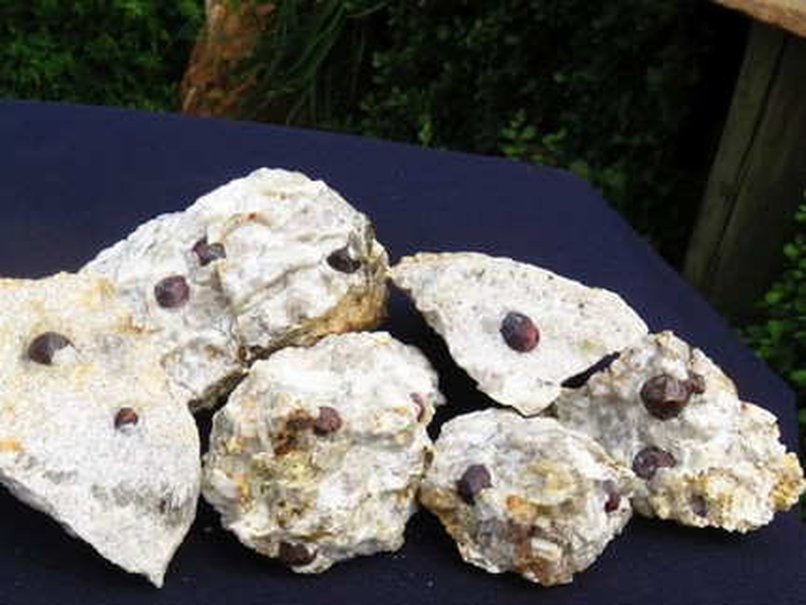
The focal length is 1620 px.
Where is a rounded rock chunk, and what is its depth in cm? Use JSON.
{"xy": [249, 276], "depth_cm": 57.7}
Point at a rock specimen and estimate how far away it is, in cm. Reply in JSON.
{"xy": [70, 413], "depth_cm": 54.5}
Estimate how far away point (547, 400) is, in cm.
57.1
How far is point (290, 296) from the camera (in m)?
0.58
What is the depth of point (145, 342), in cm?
56.9
